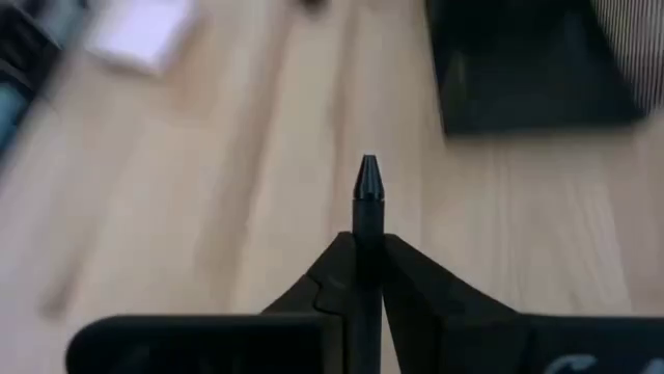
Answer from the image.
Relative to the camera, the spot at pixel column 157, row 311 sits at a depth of 0.175 metres.
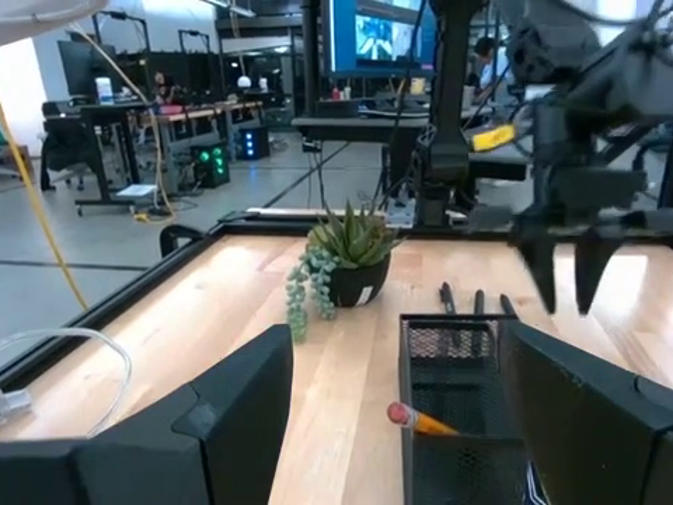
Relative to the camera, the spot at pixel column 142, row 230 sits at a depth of 3.778 metres.
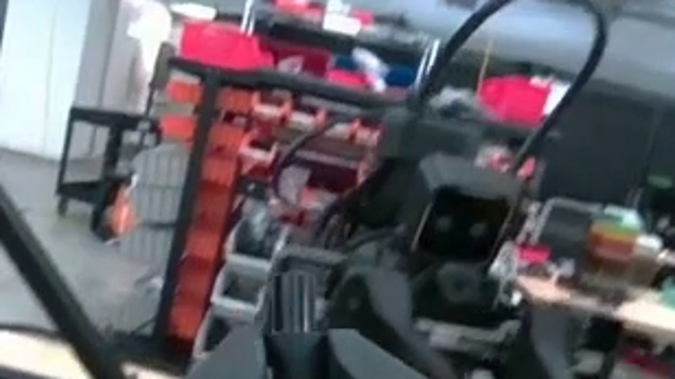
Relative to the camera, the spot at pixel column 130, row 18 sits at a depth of 4.808 metres.
